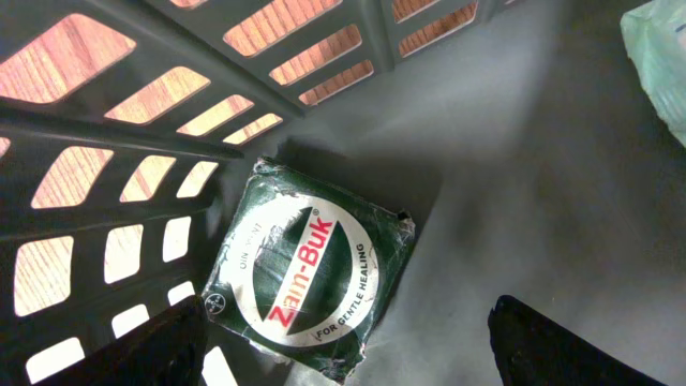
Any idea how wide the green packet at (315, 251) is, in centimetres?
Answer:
In reality, the green packet at (315, 251) is 6.6 cm wide.
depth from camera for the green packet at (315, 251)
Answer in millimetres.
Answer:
The depth of the green packet at (315, 251) is 129 mm.
